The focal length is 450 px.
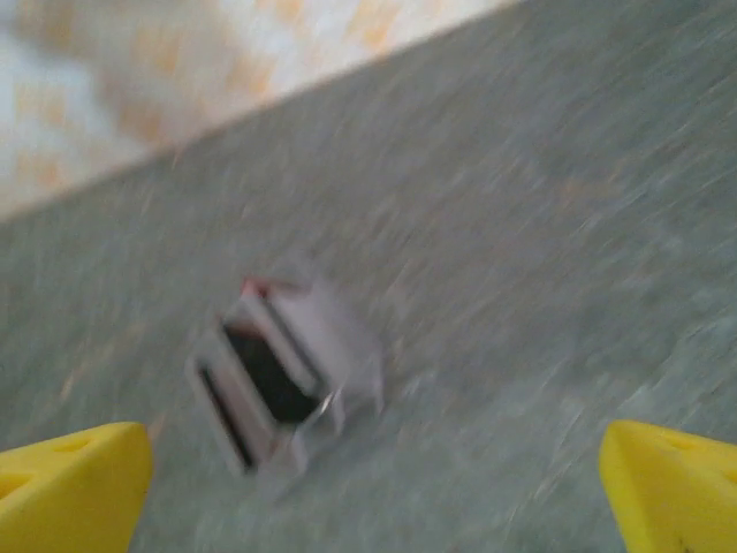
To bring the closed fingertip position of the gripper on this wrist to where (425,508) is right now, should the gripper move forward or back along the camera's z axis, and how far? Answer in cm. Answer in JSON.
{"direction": "forward", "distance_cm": 16.2}

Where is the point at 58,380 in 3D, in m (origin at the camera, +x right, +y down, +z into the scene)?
(-0.277, 0.095, 0.392)

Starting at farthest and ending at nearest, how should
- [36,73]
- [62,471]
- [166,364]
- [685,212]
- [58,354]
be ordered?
[36,73] > [58,354] > [166,364] > [685,212] > [62,471]

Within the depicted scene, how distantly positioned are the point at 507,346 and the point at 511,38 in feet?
1.07

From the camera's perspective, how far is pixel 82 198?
20.99 inches

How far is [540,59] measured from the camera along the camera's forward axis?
0.42 m

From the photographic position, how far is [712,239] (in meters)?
0.28

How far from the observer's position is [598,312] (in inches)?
11.14

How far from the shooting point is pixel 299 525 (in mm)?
270

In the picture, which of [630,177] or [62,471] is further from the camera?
[630,177]

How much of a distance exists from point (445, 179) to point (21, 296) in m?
0.45

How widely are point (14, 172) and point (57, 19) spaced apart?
0.21 m

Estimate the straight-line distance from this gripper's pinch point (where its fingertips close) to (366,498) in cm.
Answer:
20.0

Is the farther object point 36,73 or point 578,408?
point 36,73

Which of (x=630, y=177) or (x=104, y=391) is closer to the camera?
(x=630, y=177)

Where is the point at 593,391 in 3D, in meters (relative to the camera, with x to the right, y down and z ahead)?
(0.128, 0.069, 0.260)

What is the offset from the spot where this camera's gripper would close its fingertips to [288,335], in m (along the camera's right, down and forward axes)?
(-0.053, 0.004, 0.187)

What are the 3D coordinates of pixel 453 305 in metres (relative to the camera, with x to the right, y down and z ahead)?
(0.056, 0.023, 0.316)

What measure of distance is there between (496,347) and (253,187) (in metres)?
0.29

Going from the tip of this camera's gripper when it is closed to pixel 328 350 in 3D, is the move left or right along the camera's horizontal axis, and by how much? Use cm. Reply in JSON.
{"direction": "left", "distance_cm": 2.9}

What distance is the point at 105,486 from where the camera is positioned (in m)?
0.08

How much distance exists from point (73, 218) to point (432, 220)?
0.43 meters

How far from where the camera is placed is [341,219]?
0.39m

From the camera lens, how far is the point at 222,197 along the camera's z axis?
1.493 feet

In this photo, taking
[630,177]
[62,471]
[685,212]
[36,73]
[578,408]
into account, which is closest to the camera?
[62,471]

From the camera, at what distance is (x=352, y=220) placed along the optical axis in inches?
15.15

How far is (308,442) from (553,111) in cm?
32.9
